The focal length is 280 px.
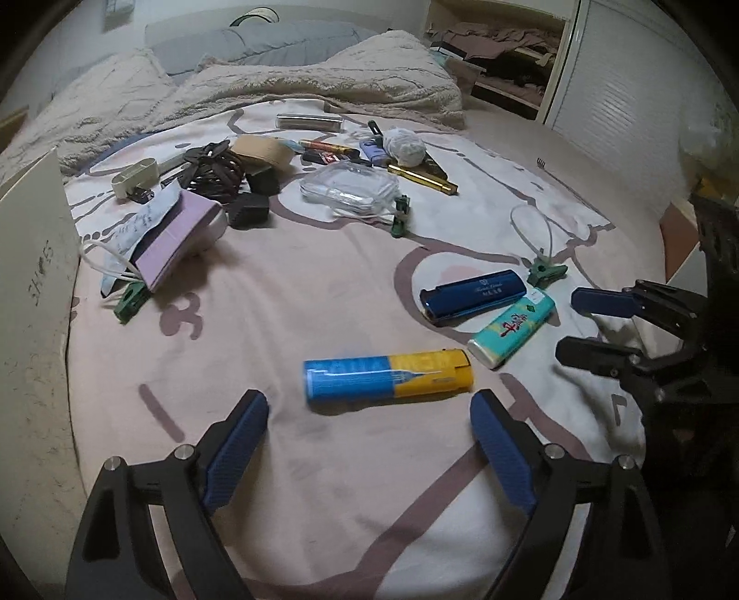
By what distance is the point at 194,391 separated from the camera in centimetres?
11.2

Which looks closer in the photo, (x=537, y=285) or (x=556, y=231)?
(x=537, y=285)

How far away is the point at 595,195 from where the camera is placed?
1.401 ft

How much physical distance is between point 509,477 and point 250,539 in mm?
95

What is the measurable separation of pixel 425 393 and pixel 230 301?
114 millimetres

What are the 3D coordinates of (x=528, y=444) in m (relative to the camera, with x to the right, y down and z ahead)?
(0.051, 0.040, 0.072)

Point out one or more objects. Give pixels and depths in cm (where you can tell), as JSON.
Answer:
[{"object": "clear plastic case", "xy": [350, 188]}, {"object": "purple box", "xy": [178, 240], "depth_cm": 13.4}]

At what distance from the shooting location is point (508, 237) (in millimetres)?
225

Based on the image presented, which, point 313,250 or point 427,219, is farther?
point 427,219

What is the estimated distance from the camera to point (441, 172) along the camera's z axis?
0.280m

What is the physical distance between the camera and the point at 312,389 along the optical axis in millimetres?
113

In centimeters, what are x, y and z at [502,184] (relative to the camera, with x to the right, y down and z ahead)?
(17.5, -17.0, 30.6)

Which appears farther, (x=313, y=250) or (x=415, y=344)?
(x=313, y=250)

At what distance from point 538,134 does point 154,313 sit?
3.626 ft

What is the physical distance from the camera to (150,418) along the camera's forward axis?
98 millimetres

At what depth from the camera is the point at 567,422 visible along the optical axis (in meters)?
0.119

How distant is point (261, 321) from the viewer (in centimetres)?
14.1

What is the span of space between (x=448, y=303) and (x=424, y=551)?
0.127 metres
